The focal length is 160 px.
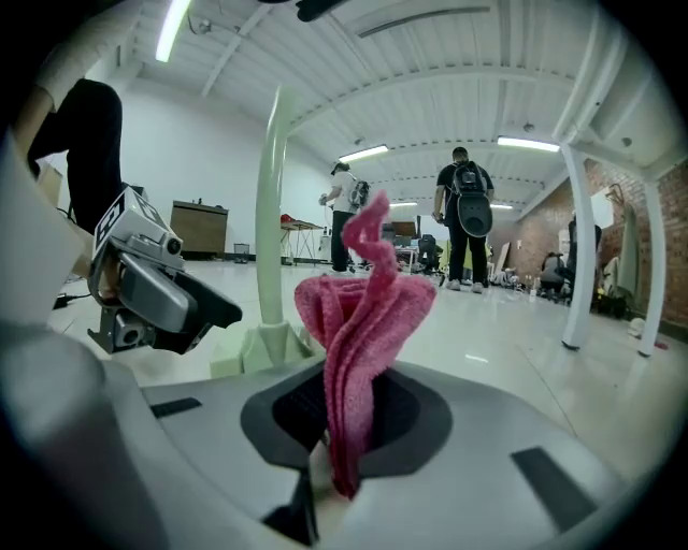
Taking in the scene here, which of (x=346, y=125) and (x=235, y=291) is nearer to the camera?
(x=235, y=291)

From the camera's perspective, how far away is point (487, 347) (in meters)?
0.33

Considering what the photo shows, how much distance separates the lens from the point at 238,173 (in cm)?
226.6

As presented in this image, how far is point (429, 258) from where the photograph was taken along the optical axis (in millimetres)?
4142

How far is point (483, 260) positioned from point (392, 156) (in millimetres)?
3194

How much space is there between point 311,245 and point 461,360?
401.7 cm

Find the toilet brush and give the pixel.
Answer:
(269, 216)

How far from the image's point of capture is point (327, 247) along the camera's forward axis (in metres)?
4.37

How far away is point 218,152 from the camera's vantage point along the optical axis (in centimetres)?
187.7

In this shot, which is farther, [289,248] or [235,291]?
[289,248]

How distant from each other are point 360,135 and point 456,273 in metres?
3.37

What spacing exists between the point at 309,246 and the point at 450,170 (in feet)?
10.88

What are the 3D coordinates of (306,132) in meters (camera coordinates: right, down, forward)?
(-0.906, -3.109, 2.793)

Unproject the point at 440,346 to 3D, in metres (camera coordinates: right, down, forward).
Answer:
(0.225, 0.175, 0.351)

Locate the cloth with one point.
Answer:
(361,322)

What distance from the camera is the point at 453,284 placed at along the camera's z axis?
1.61 m

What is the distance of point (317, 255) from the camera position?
424.3 centimetres

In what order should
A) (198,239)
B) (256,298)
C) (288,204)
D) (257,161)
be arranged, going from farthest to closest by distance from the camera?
(288,204) → (257,161) → (198,239) → (256,298)

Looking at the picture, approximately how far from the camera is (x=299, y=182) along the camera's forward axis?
3378 mm
